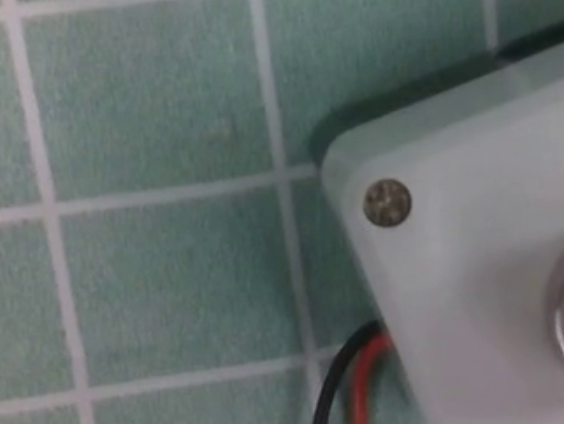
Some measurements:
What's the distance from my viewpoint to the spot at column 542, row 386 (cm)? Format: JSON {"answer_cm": 15.4}
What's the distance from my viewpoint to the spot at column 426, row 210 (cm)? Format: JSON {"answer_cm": 14.9}
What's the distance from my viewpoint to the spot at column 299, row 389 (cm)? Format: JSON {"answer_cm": 22.3}
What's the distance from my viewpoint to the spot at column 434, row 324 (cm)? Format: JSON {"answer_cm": 15.2}
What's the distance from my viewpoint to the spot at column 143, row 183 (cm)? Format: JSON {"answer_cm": 21.5}
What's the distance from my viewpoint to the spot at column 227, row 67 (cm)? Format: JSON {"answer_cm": 21.1}
